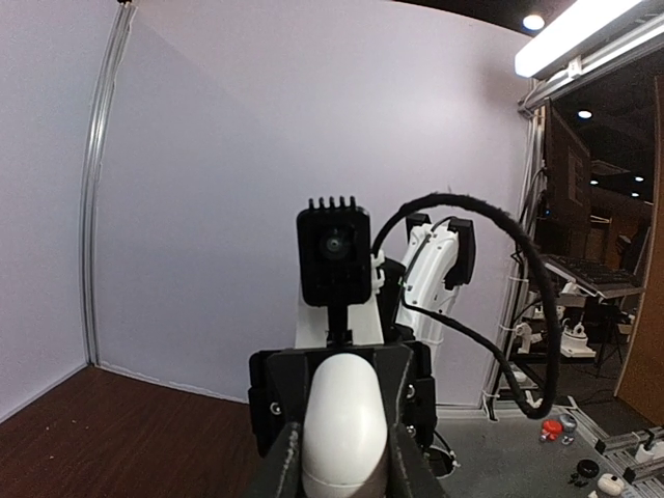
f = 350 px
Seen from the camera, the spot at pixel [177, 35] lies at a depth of 66.5 centimetres.
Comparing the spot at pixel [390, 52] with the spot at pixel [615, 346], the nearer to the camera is the spot at pixel [390, 52].
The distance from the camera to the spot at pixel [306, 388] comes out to 14.5 centimetres.
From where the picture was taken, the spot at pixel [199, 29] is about 66.3 centimetres away.
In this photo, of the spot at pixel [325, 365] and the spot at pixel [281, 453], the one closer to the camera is the spot at pixel [281, 453].
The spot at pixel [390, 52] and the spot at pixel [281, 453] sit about 78.3 centimetres from each other.
